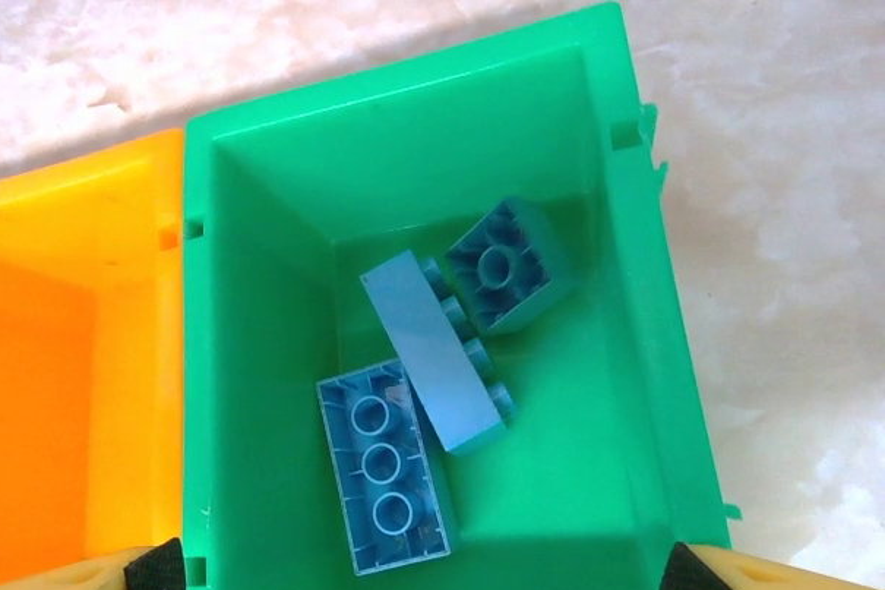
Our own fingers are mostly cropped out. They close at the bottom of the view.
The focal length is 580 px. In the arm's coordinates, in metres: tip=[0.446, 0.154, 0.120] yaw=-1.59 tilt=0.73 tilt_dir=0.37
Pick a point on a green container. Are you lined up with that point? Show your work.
Green container: at (315, 182)
Where the gripper would land if lowered straight down: (521, 527)
Gap right in the image: about -0.054 m
Gap up in the image: about 0.110 m
Image right, in the arm's axes = (cos(yaw), sin(yaw)) = (cos(-1.59), sin(-1.59)) = (-0.019, -1.000)
Image up, in the arm's axes = (-sin(yaw), cos(yaw)) = (1.000, -0.019)
Move = gap right * image right + gap up * image up = -0.054 * (-0.019, -1.000) + 0.110 * (1.000, -0.019) = (0.111, 0.052) m
Goal = tip + move = (0.446, 0.154) + (0.111, 0.052) = (0.557, 0.206) m
Distance to move = sqrt(0.111^2 + 0.052^2) = 0.123 m
Lined up (within 0.02 m)? 0.123 >= 0.02, so no
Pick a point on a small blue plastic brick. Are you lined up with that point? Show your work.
Small blue plastic brick: at (392, 489)
Where the gripper would land if lowered straight down: (521, 527)
Gap right in the image: about -0.037 m
Gap up in the image: about 0.012 m
Image right, in the arm's axes = (cos(yaw), sin(yaw)) = (cos(-1.59), sin(-1.59)) = (-0.019, -1.000)
Image up, in the arm's axes = (-sin(yaw), cos(yaw)) = (1.000, -0.019)
Move = gap right * image right + gap up * image up = -0.037 * (-0.019, -1.000) + 0.012 * (1.000, -0.019) = (0.013, 0.037) m
Goal = tip + move = (0.446, 0.154) + (0.013, 0.037) = (0.459, 0.191) m
Distance to move = sqrt(0.013^2 + 0.037^2) = 0.039 m
Lined up (within 0.02 m)? 0.039 >= 0.02, so no
